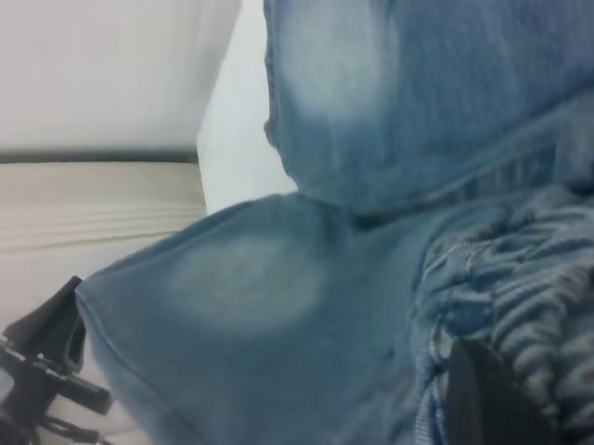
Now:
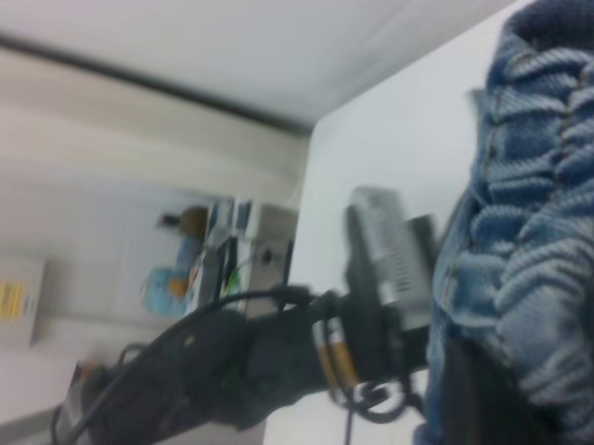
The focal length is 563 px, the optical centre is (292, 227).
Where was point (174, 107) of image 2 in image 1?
[66, 173]
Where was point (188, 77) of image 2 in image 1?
[68, 142]
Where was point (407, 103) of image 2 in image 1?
[236, 80]
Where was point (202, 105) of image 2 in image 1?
[94, 165]
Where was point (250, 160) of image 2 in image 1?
[153, 198]
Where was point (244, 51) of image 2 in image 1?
[100, 96]
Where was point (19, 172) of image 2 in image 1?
out of view
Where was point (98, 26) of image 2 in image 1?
out of view
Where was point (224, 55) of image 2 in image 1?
[85, 107]
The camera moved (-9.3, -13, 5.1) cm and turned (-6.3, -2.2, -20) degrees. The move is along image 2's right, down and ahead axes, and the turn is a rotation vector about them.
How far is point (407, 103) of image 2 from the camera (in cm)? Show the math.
Match in image 1: (236, 80)
Lens distortion: small
Without the rotation = (236, 80) rotated by (6.3, 2.2, 20) degrees = (322, 6)
Parallax in y = 6 - 103 = -97 px
Pixels from centre = 6 - 227 = -221 px
Depth = (focal length * move down - pixels from centre * move ahead) / parallax = (563 * (-13) - (-221) * 5.1) / (-97) = (-7319 - (-1127.1)) / (-97) = -6191.9 / (-97) = 63.8 cm
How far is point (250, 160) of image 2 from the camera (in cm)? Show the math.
Match in image 1: (153, 198)
Lens distortion: small
Without the rotation = (153, 198) rotated by (6.3, 2.2, 20) degrees = (202, 94)
Parallax in y = 94 - 160 = -66 px
Pixels from centre = 94 - 227 = -133 px
Depth = (focal length * move down - pixels from centre * move ahead) / parallax = (563 * (-13) - (-133) * 5.1) / (-66) = (-7319 - (-678.3)) / (-66) = -6640.7 / (-66) = 100.6 cm
